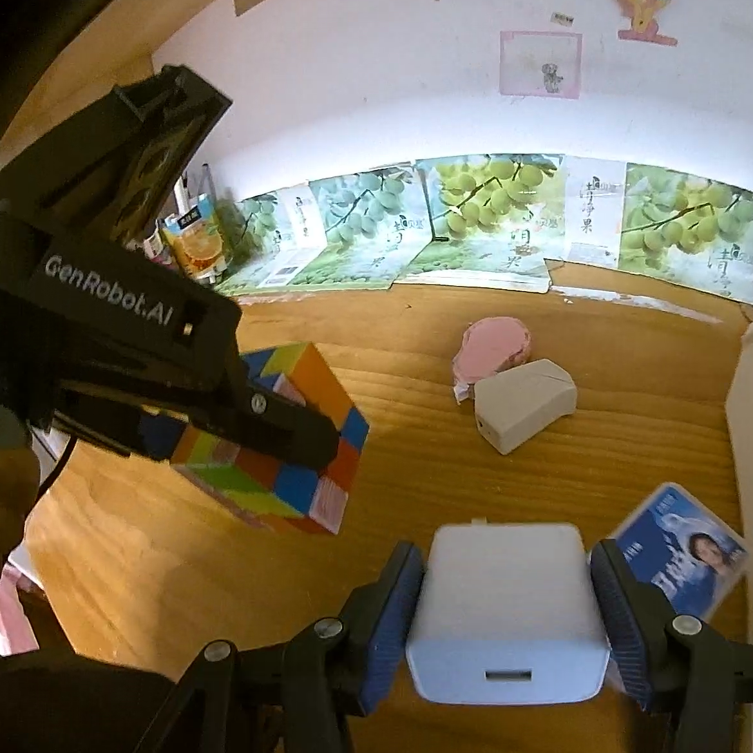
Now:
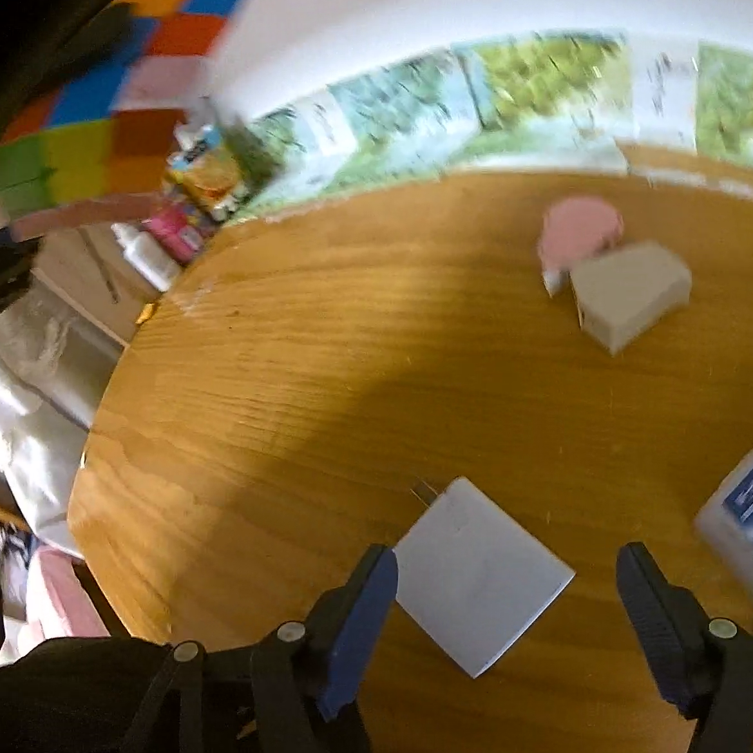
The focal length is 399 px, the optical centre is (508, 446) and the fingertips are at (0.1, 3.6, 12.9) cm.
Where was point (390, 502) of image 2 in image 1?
[315, 568]
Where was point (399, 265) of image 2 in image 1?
[344, 366]
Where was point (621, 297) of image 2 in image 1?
[510, 408]
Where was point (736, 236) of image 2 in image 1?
[639, 348]
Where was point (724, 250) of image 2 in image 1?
[624, 362]
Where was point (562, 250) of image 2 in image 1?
[472, 366]
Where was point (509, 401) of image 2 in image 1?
[414, 492]
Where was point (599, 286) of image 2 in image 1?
[493, 398]
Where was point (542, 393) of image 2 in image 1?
[441, 487]
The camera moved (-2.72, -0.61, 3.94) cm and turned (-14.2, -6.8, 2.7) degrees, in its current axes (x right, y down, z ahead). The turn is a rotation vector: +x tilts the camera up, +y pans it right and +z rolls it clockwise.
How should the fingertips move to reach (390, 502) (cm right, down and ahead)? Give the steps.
Match in image 1: (315, 568)
Lens distortion: too large to triangulate
Estimated depth ≈ 17.9 cm
Right of the camera ≈ -5.5 cm
Down from the camera ≈ 2.6 cm
Offset = (right, down, depth) - fingertips = (-5.5, 2.6, 17.9) - (0.1, 3.6, 12.9) = (-5.6, -1.0, 5.0) cm
Between the fingers? no
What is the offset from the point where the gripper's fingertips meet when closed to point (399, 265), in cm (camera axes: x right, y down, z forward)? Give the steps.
Match in image 1: (344, 366)
Lens distortion: too large to triangulate
Estimated depth ≈ 23.8 cm
Right of the camera ≈ -7.3 cm
Down from the camera ≈ -12.0 cm
Offset = (right, down, depth) - fingertips = (-7.3, -12.0, 23.8) - (0.1, 3.6, 12.9) = (-7.4, -15.6, 10.9) cm
Between the fingers? no
